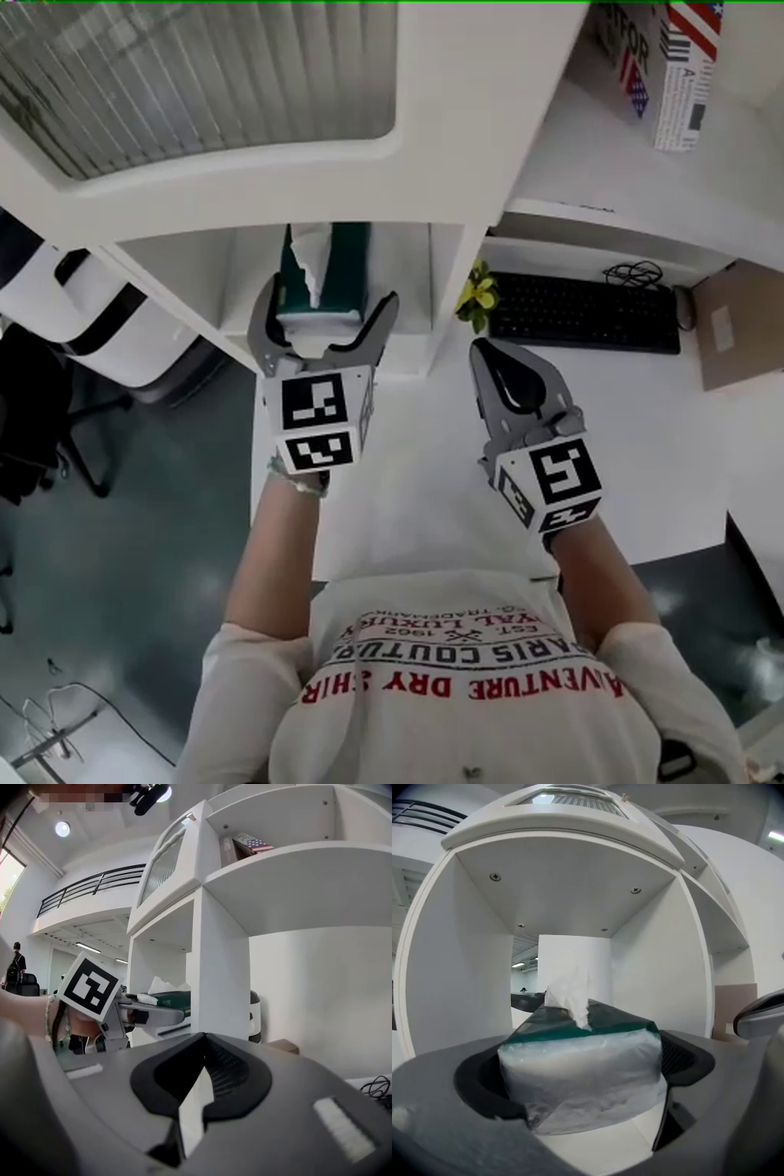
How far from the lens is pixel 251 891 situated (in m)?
0.143

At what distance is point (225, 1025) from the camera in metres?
0.181

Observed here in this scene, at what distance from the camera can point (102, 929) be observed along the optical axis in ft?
8.802

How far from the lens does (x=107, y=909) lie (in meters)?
1.673

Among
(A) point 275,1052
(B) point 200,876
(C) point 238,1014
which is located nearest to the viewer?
(A) point 275,1052

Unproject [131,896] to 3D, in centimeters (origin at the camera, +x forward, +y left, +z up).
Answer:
(163.3, 115.9, 145.4)

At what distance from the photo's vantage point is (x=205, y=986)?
0.146 metres

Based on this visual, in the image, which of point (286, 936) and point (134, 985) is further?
point (286, 936)

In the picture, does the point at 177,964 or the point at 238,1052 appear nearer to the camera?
the point at 238,1052

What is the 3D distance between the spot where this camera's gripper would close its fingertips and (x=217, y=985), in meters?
0.077

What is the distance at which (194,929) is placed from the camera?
0.148 meters

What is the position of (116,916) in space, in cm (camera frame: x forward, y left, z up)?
(205.3, 172.4, 135.5)

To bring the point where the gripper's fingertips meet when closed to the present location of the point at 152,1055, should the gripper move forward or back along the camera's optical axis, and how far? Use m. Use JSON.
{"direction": "back", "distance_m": 0.042}

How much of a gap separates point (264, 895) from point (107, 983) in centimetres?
27.2

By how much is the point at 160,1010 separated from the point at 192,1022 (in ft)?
0.200

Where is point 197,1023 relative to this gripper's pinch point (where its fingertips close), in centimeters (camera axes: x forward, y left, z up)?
(2.8, 0.0, -0.2)

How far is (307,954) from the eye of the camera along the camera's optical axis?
0.540 m

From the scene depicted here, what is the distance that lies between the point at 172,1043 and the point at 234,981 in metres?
0.165

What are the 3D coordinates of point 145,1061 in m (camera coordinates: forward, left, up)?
(0.058, 0.031, -0.048)

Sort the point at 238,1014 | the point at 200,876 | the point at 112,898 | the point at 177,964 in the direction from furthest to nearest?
the point at 112,898
the point at 177,964
the point at 238,1014
the point at 200,876

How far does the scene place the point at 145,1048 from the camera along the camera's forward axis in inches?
2.88

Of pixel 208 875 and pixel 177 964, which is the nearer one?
pixel 208 875

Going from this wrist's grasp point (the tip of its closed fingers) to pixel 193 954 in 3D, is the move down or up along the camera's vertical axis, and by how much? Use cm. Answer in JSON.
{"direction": "up", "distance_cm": 8.3}

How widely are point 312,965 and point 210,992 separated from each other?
78.4cm

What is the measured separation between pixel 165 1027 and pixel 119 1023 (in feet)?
0.246

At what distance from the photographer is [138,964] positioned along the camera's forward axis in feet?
1.108

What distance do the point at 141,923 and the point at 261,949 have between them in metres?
1.096
